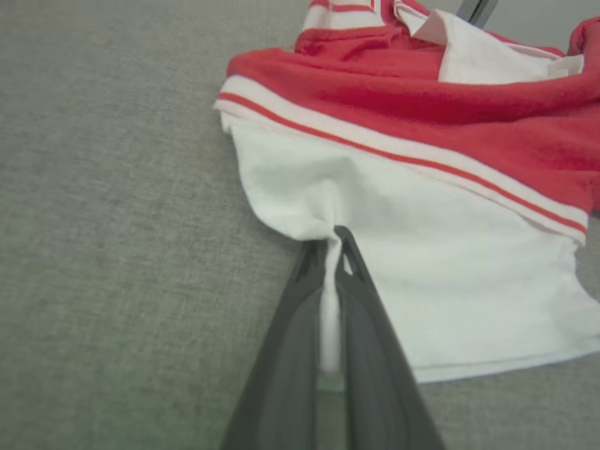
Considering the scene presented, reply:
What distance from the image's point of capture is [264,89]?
0.428 feet

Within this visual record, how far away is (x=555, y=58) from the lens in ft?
0.652

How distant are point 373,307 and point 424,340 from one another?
38 mm

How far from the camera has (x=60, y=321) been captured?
8.9 cm

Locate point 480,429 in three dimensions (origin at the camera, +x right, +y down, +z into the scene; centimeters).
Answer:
(5.3, 6.1, 8.4)

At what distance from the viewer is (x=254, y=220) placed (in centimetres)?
11.1

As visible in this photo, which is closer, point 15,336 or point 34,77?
point 15,336

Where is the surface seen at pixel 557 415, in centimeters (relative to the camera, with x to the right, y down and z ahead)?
(8.3, 6.2, 8.7)

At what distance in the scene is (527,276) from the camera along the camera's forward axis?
0.109 metres

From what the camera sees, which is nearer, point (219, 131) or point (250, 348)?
point (250, 348)

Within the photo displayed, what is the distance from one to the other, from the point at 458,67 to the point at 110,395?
7.96 inches

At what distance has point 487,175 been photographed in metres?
0.128

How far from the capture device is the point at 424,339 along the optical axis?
96mm

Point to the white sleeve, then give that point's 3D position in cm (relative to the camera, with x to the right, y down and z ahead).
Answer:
(437,281), at (5.0, 2.1, 10.5)

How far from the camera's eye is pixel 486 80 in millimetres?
161

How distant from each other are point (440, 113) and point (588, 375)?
121 millimetres

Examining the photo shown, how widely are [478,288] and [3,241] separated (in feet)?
0.508

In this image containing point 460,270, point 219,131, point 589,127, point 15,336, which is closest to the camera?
point 15,336
